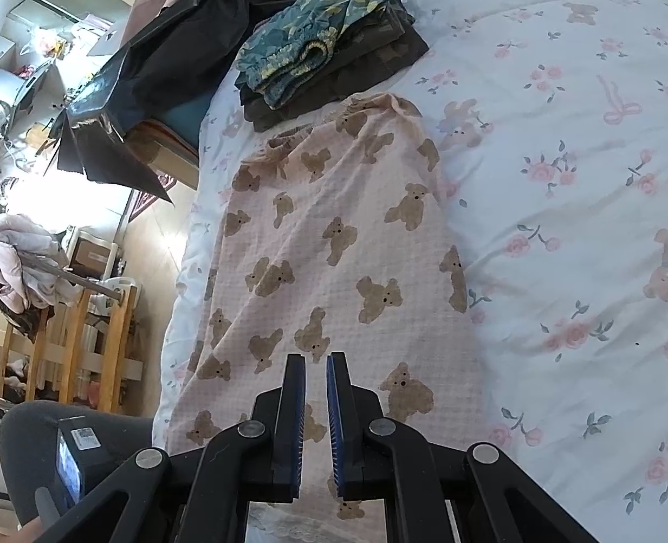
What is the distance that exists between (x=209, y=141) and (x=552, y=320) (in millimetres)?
593

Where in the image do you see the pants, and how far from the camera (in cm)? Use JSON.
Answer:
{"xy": [343, 255], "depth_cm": 28.9}

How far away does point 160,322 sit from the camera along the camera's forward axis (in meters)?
1.41

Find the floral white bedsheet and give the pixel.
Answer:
(598, 201)

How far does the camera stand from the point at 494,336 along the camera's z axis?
221 millimetres

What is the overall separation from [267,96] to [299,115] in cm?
5.6

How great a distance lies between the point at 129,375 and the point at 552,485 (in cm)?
164.6

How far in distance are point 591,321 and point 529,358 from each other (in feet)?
0.18

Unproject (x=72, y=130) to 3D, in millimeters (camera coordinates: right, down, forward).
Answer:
(-666, -371, 605)

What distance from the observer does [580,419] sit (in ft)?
0.53

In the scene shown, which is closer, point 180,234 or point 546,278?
point 546,278

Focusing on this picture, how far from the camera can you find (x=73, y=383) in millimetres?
1181

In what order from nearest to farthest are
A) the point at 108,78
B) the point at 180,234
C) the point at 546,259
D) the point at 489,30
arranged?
the point at 546,259 → the point at 489,30 → the point at 108,78 → the point at 180,234

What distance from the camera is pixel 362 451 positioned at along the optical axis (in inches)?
2.92

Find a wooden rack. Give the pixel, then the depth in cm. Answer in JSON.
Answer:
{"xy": [56, 331], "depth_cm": 139.4}

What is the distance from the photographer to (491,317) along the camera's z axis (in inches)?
8.95

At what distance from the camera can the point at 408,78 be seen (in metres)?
0.36

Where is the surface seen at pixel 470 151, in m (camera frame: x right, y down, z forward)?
(0.130, -0.113, 0.283)

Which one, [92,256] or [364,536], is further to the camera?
[92,256]

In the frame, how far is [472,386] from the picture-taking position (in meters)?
0.20
